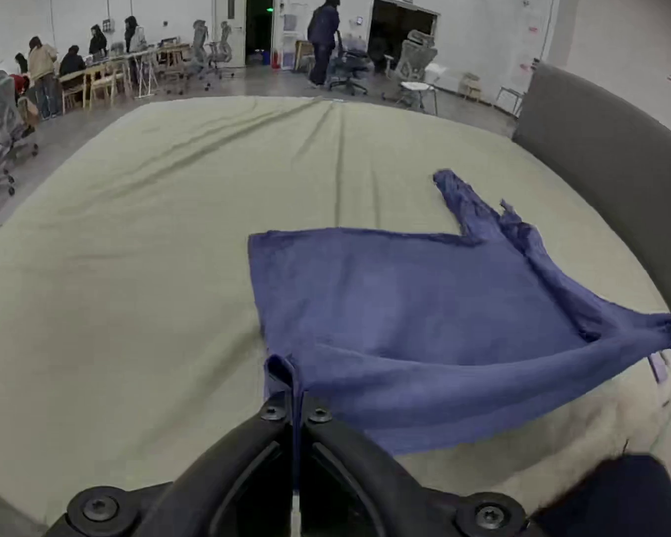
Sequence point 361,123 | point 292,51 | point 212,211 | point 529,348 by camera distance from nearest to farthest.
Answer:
1. point 529,348
2. point 212,211
3. point 361,123
4. point 292,51

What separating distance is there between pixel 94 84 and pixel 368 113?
14.919 feet

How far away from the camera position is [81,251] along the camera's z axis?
1.107 feet

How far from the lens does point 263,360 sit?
28.2 cm

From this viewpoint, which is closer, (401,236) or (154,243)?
(154,243)

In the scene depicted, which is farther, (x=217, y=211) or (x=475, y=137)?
(x=475, y=137)

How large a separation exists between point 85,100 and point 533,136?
5.833 metres

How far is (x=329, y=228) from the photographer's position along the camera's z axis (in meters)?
0.441

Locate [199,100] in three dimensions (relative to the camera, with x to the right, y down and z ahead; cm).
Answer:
(-57.5, -74.8, 100.0)

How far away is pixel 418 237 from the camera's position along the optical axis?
0.460 meters

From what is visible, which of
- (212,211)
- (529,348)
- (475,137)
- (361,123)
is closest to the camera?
(529,348)

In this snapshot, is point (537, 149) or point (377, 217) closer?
point (377, 217)

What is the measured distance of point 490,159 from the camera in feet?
2.975

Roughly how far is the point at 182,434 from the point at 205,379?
0.063 metres

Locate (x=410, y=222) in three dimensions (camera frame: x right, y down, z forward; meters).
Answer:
(0.138, -0.084, 0.504)

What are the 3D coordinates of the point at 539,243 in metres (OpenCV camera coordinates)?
(0.415, -0.050, 0.481)

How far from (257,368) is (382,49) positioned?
7335 millimetres

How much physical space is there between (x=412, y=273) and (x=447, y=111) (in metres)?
5.051

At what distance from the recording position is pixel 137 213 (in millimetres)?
417

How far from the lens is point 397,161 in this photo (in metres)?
0.695

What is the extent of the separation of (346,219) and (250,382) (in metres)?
0.308

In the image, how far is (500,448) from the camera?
9.71 inches

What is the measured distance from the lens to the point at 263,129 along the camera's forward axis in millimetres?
740
